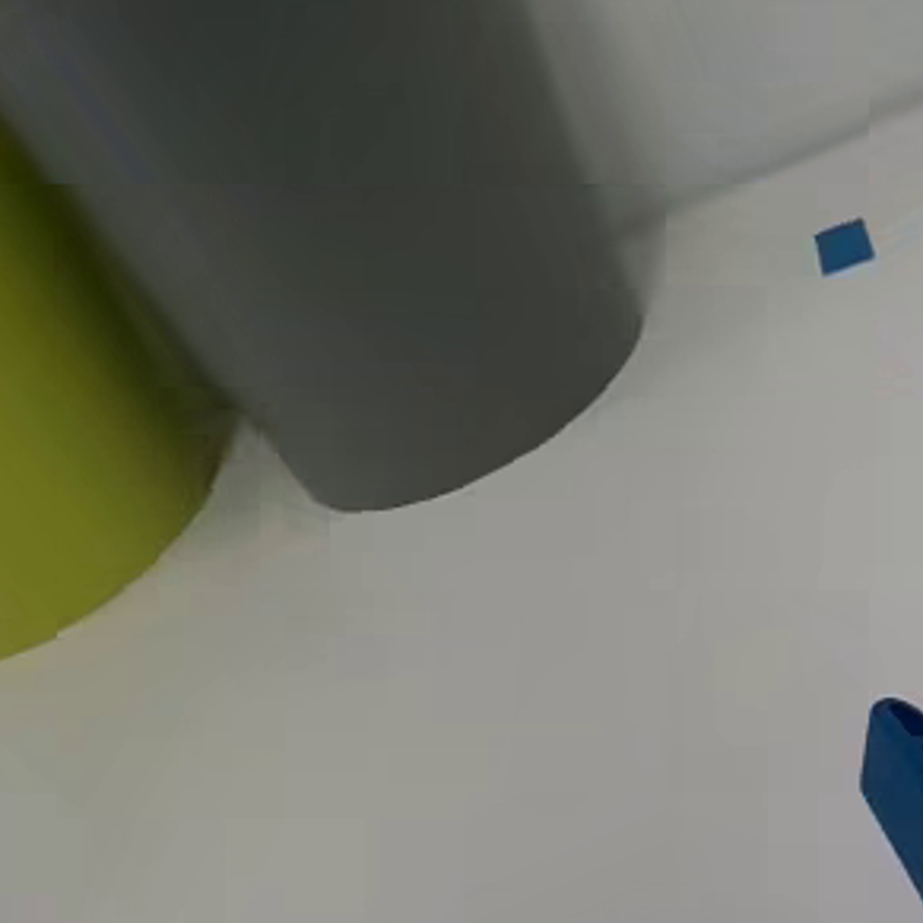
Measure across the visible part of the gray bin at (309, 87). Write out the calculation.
True span ≈ 15.9 cm
Opposite edges: (138, 277), (533, 47)
Apparent span = √((533 − 138)² + (277 − 47)²) = 457 px
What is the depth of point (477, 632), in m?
0.369
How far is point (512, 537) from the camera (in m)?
0.404
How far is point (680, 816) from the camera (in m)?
0.273
